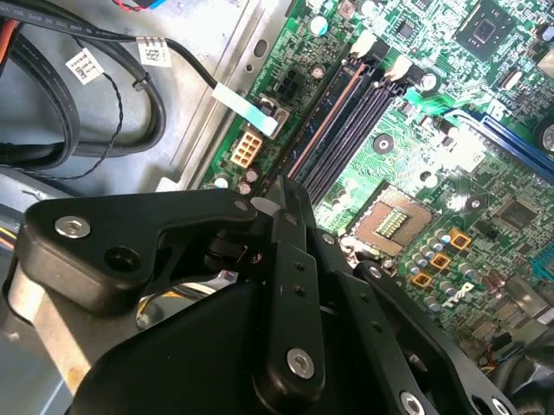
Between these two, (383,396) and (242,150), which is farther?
(242,150)

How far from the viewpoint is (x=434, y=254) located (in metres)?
0.23

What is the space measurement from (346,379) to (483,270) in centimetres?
21.5

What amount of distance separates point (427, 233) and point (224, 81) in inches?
6.28

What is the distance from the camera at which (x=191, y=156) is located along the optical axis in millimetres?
209

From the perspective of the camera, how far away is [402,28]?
168 millimetres

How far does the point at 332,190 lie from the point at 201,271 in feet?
0.40

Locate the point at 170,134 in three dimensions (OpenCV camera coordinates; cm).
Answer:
(-6.4, -4.4, 20.7)

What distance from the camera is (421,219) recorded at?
0.716 feet

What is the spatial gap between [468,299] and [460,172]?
10.7 centimetres

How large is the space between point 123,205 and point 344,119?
0.13 meters

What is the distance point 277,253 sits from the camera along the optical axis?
9.4cm

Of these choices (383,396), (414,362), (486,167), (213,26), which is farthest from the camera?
(486,167)

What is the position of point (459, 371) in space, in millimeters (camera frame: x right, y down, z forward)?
(45, 41, 84)

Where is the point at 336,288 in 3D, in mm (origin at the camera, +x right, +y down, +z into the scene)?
(17, 23, 96)

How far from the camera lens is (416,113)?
0.620 ft

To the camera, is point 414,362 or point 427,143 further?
point 427,143

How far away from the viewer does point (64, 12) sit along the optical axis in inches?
6.05

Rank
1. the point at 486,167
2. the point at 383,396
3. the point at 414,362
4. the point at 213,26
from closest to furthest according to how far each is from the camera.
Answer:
the point at 383,396, the point at 414,362, the point at 213,26, the point at 486,167

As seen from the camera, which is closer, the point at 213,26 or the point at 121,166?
the point at 213,26

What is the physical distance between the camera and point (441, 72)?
7.05 inches

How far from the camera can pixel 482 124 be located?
180 millimetres

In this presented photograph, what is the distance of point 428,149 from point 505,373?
0.15 m
